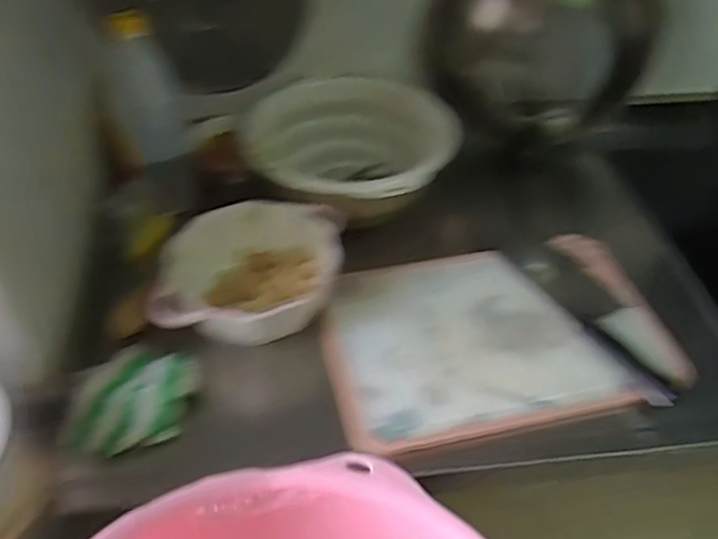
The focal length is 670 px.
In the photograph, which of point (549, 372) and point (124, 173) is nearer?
point (549, 372)

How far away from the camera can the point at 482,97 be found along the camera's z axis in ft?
3.168

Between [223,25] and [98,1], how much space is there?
15.5cm

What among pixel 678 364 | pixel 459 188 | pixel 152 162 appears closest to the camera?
pixel 678 364

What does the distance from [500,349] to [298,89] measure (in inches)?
17.31

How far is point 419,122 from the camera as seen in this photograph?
0.919 meters

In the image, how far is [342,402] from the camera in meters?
0.682

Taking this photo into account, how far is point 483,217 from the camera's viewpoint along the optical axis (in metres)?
1.030

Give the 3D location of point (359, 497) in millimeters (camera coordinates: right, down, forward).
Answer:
(0, 125, 368)

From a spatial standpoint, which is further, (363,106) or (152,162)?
(363,106)

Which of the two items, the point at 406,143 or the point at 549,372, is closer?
the point at 549,372

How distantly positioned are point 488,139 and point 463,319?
324mm

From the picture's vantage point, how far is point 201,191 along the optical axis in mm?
907

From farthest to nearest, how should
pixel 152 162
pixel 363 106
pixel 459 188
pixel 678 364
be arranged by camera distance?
1. pixel 459 188
2. pixel 363 106
3. pixel 152 162
4. pixel 678 364

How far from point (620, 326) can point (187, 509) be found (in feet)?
1.795

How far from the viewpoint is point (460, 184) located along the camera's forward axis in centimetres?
102.7

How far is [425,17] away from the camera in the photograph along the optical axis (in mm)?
906

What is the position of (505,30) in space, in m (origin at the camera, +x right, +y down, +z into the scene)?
(0.202, -0.330, 0.926)

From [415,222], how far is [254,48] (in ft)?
1.185

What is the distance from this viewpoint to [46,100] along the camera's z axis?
2.556 ft

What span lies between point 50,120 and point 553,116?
666 millimetres

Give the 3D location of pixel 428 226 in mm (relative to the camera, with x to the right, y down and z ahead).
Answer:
(110, -68, 1065)

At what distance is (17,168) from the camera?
2.475ft
